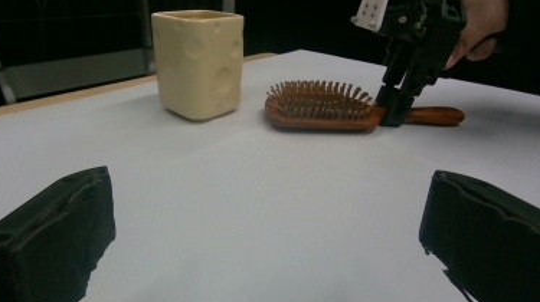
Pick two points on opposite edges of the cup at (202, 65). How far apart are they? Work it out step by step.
Physical size ≈ 9.9 cm
Edges: (156, 65), (242, 65)
Apparent size = 242 − 156 = 86 px
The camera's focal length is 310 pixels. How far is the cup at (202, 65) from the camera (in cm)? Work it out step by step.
Distance from the camera = focal length × physical size ÷ apparent size = 310 × 9.9 ÷ 86 = 35.7 cm
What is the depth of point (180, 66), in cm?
33.3
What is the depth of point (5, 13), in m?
1.396
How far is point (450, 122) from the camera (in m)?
0.370
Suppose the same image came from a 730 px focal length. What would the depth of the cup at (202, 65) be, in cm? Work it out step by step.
Distance from the camera = focal length × physical size ÷ apparent size = 730 × 9.9 ÷ 86 = 84.0 cm
